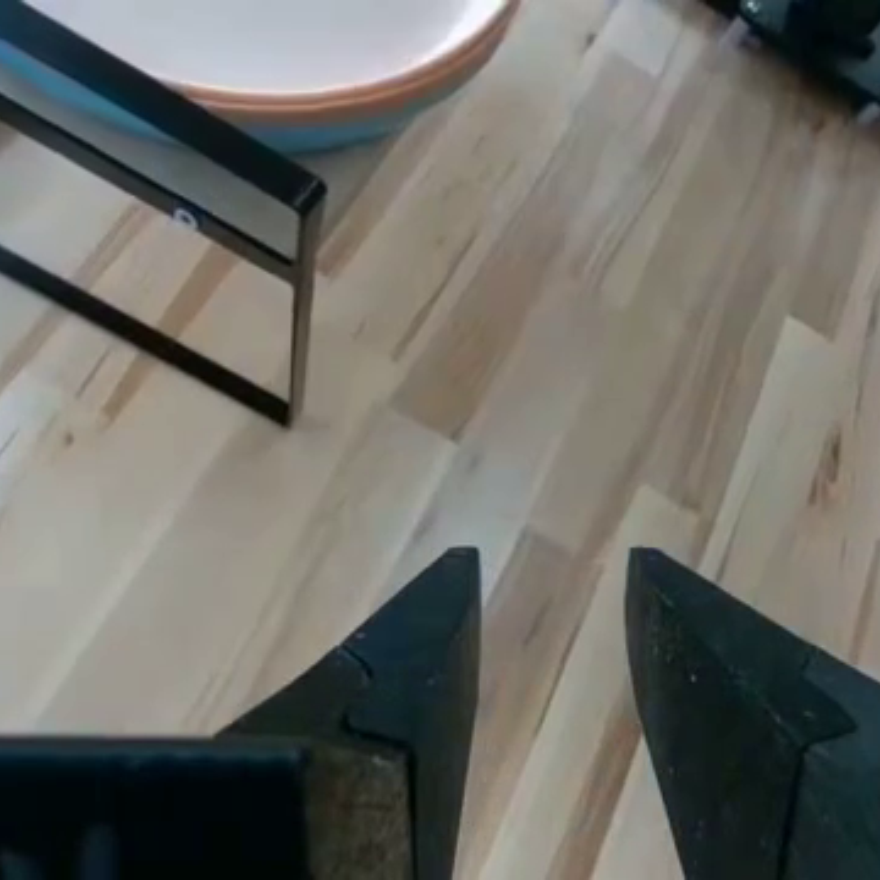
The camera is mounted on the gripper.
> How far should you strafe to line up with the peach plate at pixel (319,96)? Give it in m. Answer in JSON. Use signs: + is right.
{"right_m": -0.055}
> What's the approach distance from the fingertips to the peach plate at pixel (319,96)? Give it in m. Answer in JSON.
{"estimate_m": 0.127}
